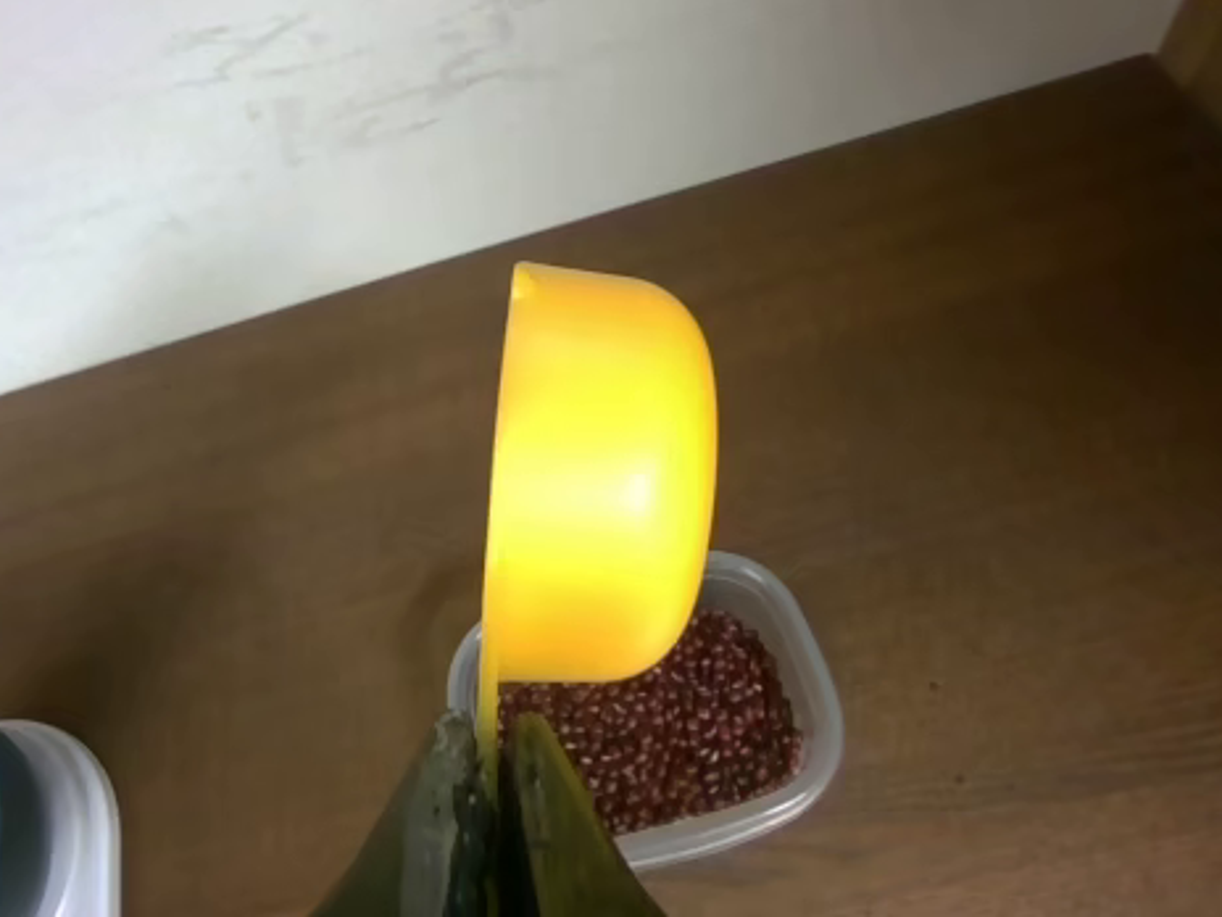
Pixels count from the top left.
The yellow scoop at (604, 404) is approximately 1.1 in in width.
